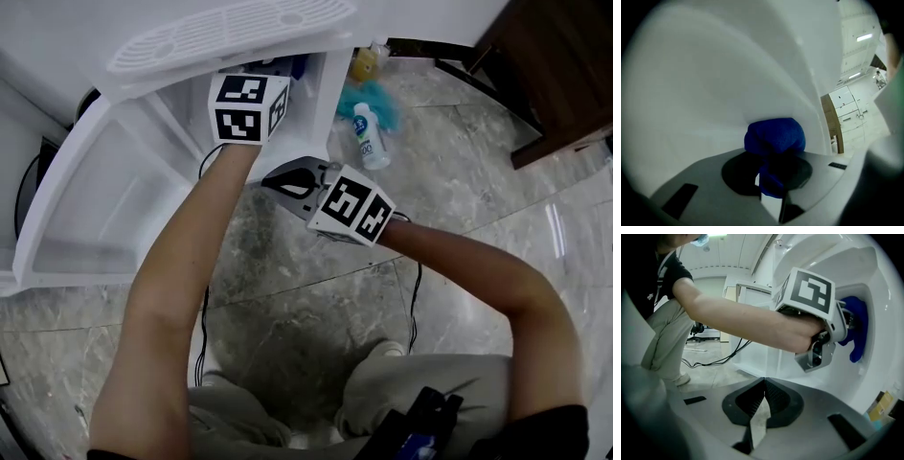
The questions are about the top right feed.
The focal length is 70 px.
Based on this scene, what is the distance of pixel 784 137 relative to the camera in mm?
79

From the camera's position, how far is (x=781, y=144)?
0.250ft

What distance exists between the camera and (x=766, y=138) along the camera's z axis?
8.1 cm

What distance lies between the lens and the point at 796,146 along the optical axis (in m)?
0.084

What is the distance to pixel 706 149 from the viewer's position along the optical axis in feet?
0.309

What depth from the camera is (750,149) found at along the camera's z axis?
83mm

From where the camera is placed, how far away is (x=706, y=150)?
0.094 metres

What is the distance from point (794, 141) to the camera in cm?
8.3
